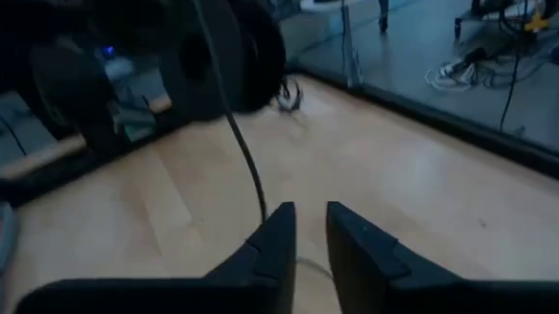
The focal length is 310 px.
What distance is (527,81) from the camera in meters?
1.72

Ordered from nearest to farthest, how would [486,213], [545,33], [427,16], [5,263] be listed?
[486,213], [5,263], [545,33], [427,16]

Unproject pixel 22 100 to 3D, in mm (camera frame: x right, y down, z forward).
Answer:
(-691, -151, 831)

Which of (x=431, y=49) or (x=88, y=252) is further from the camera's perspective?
(x=431, y=49)

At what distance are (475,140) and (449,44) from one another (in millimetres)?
2272

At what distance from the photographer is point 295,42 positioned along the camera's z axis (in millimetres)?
2935

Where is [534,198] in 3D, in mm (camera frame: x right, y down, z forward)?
(233, 38, 281)

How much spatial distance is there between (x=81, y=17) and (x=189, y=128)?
1.130 feet

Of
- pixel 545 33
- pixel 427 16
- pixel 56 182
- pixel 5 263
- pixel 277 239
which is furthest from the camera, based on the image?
pixel 427 16

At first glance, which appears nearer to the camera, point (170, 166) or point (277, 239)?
point (277, 239)

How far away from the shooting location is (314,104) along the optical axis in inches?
19.95

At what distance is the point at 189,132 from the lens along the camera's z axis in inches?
20.83

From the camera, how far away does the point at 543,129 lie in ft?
4.64

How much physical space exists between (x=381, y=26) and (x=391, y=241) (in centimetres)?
314.2

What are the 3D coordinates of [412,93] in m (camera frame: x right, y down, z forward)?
(0.789, -0.377, 1.839)

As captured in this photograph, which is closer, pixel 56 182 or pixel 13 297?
pixel 13 297

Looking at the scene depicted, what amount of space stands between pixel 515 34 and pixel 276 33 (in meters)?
2.38

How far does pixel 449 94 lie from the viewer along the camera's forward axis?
1756mm

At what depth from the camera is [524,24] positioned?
6.001ft

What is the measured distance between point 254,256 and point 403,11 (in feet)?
11.46

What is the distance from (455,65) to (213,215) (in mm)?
2078

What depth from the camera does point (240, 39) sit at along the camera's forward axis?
15.1cm

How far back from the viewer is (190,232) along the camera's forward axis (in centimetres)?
34.6
